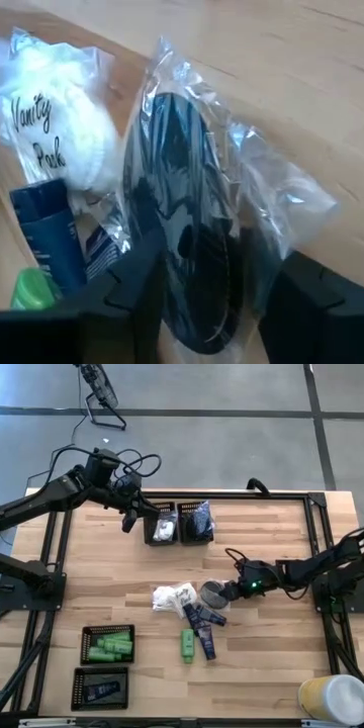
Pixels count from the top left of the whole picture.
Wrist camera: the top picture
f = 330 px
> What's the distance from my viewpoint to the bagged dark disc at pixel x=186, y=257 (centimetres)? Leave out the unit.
10.1
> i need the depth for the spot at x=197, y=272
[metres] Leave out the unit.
0.099
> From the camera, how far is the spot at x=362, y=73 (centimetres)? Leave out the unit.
9.8
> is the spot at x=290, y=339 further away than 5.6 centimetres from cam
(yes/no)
Yes
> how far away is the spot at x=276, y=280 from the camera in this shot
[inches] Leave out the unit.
3.0
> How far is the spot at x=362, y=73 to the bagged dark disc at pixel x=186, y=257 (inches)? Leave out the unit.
3.0
